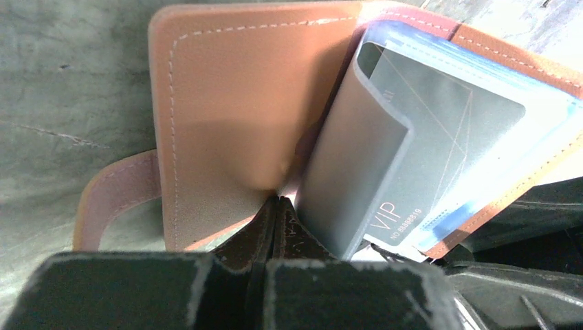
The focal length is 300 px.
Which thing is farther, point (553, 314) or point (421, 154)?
point (553, 314)

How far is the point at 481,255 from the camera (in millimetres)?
183

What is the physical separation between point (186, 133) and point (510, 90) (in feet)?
0.319

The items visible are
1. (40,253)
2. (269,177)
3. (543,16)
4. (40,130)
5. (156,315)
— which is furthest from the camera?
(543,16)

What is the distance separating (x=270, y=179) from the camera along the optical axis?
0.121 metres

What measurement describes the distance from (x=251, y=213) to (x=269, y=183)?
19 millimetres

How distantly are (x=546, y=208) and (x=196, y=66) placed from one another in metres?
0.170

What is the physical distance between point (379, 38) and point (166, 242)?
0.331 ft

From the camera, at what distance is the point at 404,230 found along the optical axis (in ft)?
0.418

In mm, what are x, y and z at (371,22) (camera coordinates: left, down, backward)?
(-25, -44, -90)

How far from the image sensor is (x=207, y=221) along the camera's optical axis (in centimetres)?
11.4

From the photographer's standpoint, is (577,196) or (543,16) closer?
(577,196)

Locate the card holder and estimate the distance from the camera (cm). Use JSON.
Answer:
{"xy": [227, 104], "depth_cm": 7.8}

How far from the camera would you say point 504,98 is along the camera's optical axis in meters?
0.092

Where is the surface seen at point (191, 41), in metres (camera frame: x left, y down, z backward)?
(0.020, -0.026, -0.061)

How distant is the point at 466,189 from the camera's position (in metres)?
0.112

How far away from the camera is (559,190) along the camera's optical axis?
5.80 inches

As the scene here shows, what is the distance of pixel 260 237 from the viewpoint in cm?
9.1
